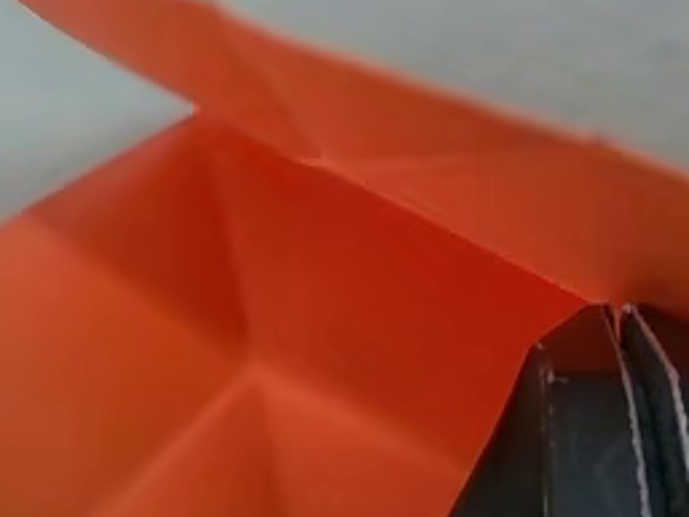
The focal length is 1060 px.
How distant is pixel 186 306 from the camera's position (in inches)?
5.05

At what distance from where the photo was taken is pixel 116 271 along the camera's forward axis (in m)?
0.130

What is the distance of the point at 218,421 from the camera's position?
119 millimetres

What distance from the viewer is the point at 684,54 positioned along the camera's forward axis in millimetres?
190

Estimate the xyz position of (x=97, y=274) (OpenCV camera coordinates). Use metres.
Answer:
(-0.028, 0.002, 0.130)

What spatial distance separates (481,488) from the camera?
0.070 meters

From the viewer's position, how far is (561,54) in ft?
0.616

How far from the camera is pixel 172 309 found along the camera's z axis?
0.128 m

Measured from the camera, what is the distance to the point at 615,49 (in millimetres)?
190

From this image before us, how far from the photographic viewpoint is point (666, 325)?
0.246ft

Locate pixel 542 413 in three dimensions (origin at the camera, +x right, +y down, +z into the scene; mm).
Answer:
(14, 11, 71)
